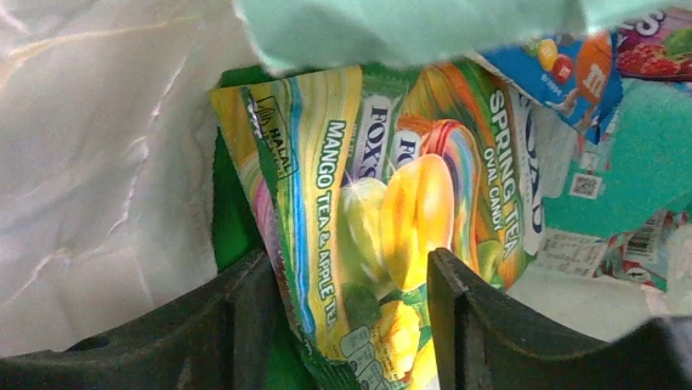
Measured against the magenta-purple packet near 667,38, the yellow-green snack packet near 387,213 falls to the left in the image.
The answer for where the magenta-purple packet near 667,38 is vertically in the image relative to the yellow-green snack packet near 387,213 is up.
